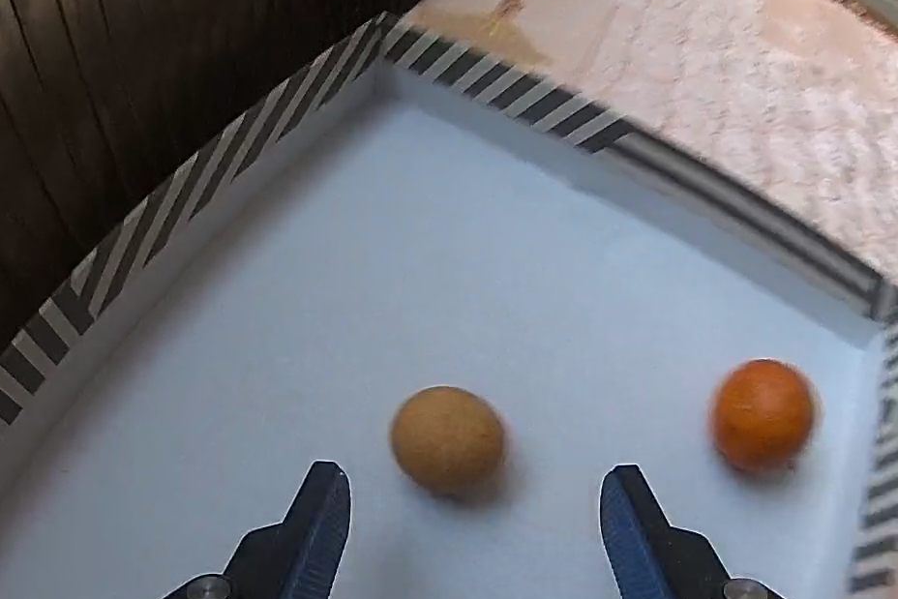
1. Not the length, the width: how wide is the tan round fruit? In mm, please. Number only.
27
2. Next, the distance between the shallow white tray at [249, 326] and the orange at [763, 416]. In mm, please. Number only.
148
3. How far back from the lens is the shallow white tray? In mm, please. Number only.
169
